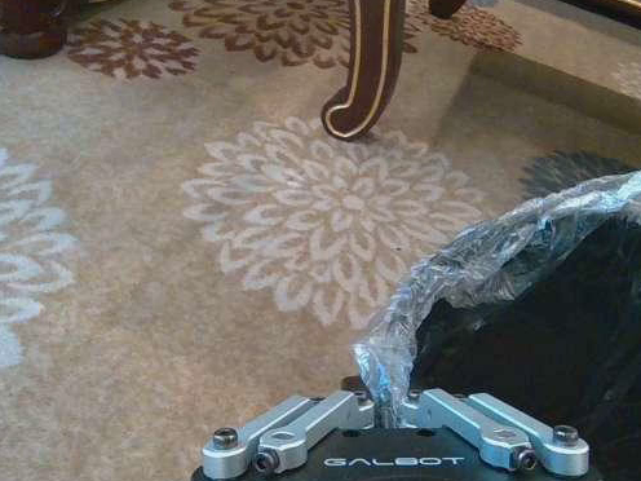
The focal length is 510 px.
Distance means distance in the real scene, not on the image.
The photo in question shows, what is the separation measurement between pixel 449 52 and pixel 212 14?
52.6 cm

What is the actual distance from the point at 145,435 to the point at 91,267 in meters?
0.212

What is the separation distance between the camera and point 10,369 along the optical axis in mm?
473

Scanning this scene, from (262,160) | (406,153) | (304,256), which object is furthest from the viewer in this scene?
(406,153)

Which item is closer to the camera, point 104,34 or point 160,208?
point 160,208

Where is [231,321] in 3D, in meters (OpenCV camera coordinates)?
(-0.095, 0.087, 0.550)

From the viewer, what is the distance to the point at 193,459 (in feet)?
1.443

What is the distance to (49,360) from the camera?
0.486m

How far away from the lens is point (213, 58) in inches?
37.52

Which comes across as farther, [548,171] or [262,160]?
[548,171]

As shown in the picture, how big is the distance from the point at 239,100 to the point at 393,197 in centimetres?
31.7

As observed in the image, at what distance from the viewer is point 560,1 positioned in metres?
1.660

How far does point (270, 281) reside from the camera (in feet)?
1.968

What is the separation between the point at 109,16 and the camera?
0.995 metres

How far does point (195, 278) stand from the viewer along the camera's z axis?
0.585 meters

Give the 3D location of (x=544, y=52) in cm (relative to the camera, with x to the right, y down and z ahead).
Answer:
(58.0, -48.6, 130.5)

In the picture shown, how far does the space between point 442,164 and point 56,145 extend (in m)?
0.572

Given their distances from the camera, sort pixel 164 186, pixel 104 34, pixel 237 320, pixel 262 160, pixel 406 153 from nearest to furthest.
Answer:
pixel 237 320
pixel 164 186
pixel 262 160
pixel 406 153
pixel 104 34

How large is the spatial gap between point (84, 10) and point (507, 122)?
824mm

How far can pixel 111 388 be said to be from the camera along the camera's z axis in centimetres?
47.6

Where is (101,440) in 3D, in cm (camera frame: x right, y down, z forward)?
(-18.9, 17.3, 44.0)

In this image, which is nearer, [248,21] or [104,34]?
[104,34]

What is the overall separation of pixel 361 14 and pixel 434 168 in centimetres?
26.0
